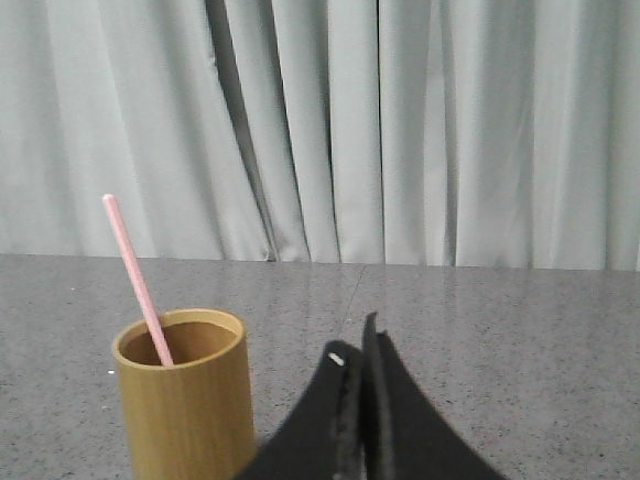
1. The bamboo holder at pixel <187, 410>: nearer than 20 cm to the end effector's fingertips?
no
